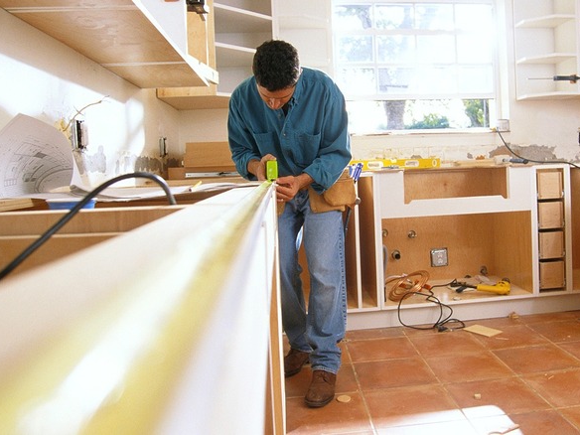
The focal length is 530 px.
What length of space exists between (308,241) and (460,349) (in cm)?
94

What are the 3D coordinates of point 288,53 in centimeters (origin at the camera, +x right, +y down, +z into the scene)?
(0, -54, 175)

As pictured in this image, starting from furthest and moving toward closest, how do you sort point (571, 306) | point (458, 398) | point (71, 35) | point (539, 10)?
1. point (539, 10)
2. point (571, 306)
3. point (458, 398)
4. point (71, 35)

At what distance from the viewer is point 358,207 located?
2876 mm

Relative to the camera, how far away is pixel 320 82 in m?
1.96

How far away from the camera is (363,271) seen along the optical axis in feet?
10.0

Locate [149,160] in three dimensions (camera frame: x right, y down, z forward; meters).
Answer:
(-0.70, -0.29, 2.69)

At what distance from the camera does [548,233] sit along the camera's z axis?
2.89 meters

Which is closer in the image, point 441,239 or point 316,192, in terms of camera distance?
point 316,192

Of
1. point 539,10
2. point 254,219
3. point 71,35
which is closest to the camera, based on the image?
point 254,219

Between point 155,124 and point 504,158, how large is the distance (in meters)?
1.96

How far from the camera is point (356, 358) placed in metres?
2.39

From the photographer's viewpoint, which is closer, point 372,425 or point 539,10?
point 372,425

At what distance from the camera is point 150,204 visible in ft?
3.73

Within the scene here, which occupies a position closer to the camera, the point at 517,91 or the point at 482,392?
the point at 482,392

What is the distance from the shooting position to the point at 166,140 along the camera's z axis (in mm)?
3101

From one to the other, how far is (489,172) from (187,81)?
2.02 meters

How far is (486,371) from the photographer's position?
83.6 inches

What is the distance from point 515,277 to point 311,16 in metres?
2.08

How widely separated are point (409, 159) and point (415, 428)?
1975 millimetres

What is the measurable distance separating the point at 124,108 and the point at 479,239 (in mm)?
2335

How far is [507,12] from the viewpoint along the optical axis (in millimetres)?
3665

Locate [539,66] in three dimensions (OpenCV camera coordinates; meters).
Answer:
(1.73, -1.05, 3.67)
